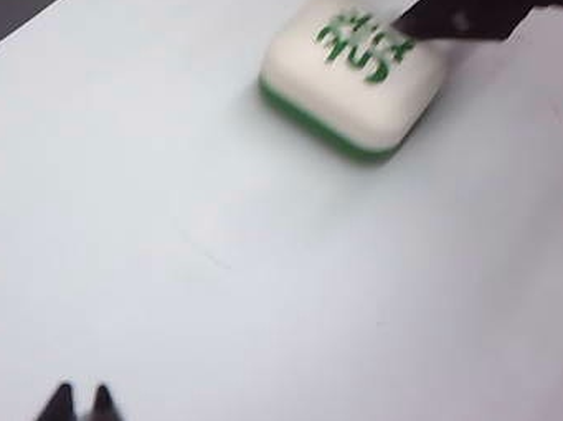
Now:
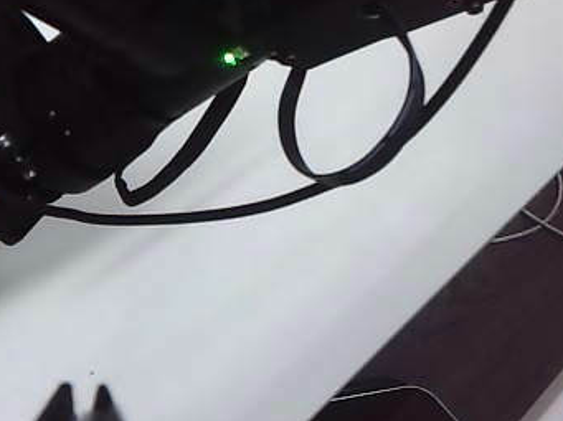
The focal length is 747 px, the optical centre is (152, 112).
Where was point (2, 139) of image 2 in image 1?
moved
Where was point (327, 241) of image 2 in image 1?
[456, 403]
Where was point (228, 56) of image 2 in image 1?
moved
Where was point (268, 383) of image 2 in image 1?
out of view
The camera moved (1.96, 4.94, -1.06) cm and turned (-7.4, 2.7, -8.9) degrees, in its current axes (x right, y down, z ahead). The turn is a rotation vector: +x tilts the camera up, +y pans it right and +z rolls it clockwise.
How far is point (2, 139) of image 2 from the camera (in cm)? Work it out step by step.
In image 1: it moved, so can't triangulate
Estimated depth ≈ 29.7 cm
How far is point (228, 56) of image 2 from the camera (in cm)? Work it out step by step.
In image 1: it moved, so can't triangulate
Estimated depth ≈ 25.2 cm
